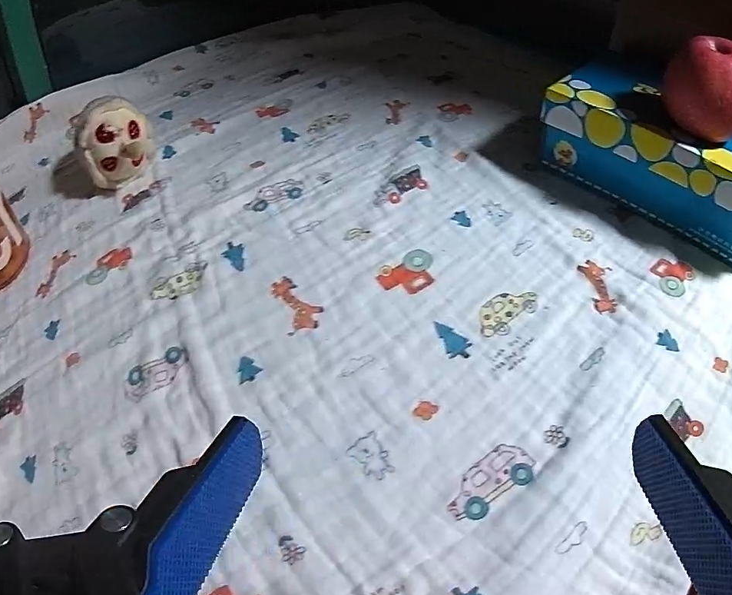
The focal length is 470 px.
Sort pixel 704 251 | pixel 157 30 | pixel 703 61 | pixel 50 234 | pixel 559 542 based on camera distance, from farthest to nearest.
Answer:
pixel 157 30, pixel 50 234, pixel 704 251, pixel 703 61, pixel 559 542

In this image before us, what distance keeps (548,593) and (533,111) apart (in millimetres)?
471

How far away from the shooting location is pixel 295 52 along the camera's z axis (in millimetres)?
595

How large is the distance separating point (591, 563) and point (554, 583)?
2.2cm

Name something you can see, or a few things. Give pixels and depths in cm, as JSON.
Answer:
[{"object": "worktop", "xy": [369, 351], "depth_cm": 29.2}]

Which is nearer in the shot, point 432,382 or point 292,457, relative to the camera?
point 292,457

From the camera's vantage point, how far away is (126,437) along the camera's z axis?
0.850 feet

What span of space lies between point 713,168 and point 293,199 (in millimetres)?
338

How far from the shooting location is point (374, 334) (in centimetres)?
30.1

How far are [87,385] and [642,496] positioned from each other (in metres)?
0.354

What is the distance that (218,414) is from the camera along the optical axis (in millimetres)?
269

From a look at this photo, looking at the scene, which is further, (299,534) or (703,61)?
(703,61)

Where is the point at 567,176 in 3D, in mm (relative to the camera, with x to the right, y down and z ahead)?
(180, -110, 390)

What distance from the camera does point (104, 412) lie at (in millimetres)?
270

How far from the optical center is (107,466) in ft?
0.808

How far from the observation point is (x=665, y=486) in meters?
0.083

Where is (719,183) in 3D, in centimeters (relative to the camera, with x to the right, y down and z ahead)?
(26.0, -8.7, 27.3)

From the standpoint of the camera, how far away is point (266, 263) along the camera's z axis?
1.131ft
